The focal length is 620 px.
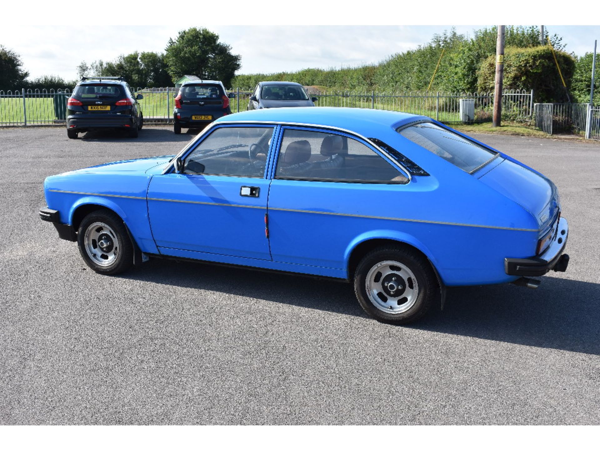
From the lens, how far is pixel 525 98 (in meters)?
23.9

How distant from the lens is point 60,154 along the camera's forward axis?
50.4ft

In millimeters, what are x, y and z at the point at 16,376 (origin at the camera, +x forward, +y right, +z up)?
(3998, -1816, -972)

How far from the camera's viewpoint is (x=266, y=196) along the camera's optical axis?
4996mm

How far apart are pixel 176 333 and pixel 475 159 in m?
2.70

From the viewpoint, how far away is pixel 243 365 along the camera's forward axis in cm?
413

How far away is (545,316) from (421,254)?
47.8 inches

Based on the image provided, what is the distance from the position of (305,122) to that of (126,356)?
7.45ft

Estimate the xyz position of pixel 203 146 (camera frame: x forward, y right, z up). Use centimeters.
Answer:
(543, -84, 68)

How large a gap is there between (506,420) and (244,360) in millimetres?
1709

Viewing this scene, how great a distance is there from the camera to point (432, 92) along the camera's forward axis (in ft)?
106

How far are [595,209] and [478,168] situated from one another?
205 inches

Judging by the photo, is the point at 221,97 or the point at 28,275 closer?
the point at 28,275

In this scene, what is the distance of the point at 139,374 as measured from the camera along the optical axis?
4.02 m

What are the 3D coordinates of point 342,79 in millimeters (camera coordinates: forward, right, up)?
(46312, 3144, 10823)

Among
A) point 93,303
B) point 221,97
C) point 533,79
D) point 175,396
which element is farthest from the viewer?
point 533,79

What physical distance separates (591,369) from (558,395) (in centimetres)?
49

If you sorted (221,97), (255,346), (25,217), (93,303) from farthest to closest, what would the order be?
(221,97)
(25,217)
(93,303)
(255,346)

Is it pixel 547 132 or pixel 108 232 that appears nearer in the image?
pixel 108 232

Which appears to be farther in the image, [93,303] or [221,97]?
[221,97]

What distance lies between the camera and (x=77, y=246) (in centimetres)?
703

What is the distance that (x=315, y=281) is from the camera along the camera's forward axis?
5.87m

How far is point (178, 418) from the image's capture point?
3465mm
